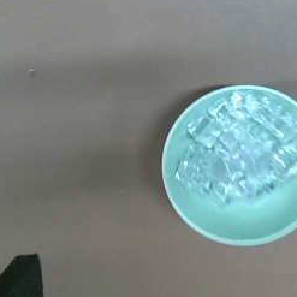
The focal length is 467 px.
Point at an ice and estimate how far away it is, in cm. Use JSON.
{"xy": [245, 150], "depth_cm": 39.7}
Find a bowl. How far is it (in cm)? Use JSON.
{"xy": [270, 223], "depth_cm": 39.5}
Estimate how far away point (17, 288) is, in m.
0.130
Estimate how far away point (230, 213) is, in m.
0.404
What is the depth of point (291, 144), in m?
0.395
